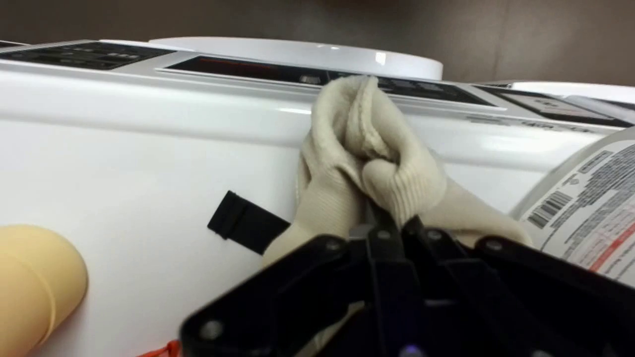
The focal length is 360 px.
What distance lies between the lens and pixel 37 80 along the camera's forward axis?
0.27 m

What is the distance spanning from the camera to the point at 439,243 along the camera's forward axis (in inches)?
4.81

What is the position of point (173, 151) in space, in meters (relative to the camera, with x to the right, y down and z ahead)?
(-0.117, -0.023, 0.293)

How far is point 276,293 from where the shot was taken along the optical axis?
96 millimetres

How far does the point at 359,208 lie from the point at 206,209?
0.590 ft

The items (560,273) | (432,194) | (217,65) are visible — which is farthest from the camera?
(217,65)

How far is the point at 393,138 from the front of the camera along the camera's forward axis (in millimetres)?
160

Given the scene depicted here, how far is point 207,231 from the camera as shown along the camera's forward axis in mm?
312

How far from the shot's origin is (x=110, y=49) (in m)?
0.43

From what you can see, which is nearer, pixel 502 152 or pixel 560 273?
pixel 560 273

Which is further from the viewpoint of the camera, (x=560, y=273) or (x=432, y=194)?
(x=432, y=194)

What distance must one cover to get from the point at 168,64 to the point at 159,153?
0.14 metres

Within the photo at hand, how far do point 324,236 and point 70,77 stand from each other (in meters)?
0.27

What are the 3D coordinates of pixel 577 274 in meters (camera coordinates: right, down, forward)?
(0.074, 0.027, 0.105)

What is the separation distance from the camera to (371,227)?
14.2cm

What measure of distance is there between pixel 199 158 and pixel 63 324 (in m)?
0.20

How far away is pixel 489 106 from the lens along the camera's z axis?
14.49 inches

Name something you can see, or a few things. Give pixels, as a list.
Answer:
- beige clothing (323, 208)
